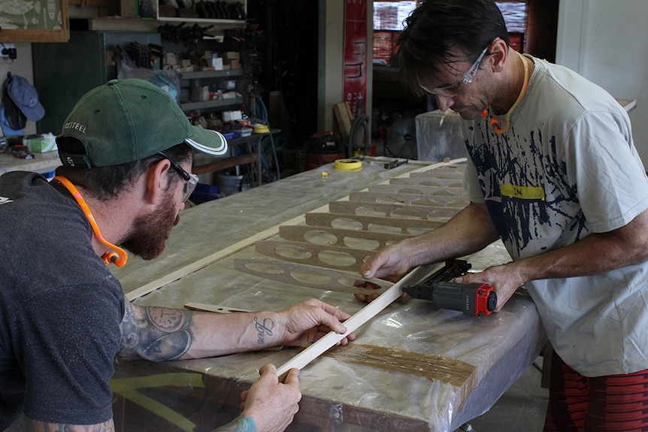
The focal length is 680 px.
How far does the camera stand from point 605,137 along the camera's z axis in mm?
1886

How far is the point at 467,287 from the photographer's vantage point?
211cm

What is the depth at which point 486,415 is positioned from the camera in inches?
158

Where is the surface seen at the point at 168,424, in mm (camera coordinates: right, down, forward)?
(-467, 629, 2037)

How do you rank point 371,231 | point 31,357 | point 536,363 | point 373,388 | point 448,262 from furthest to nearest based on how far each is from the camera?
point 536,363 → point 371,231 → point 448,262 → point 373,388 → point 31,357

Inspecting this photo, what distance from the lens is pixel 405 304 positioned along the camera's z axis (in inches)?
91.5

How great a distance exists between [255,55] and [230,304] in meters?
5.96

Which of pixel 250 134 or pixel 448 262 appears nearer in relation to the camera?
pixel 448 262

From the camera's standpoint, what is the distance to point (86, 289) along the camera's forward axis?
4.43 ft

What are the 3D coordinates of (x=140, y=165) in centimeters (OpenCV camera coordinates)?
(-44, -12, 162)

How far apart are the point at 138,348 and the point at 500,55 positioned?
1350 millimetres

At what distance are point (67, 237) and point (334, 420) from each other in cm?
78

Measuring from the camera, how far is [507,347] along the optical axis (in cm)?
205

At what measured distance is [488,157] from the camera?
2350 millimetres

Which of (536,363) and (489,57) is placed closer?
(489,57)

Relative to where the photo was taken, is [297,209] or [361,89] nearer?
[297,209]

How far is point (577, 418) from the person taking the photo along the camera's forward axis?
7.91ft

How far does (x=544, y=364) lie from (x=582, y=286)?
1965 mm

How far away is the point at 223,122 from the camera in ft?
23.7

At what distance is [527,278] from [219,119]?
5656 mm

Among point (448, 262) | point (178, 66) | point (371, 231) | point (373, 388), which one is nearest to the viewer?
point (373, 388)

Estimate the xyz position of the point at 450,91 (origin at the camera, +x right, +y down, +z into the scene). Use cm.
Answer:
(38, -38, 205)

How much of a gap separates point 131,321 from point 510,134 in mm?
1289
